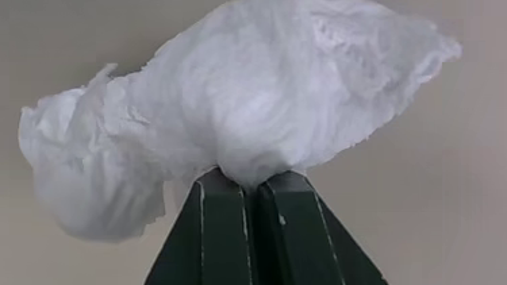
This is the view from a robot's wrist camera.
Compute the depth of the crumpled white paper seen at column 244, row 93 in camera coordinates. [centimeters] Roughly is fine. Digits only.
9
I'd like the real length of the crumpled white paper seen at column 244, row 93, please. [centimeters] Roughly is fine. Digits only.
8
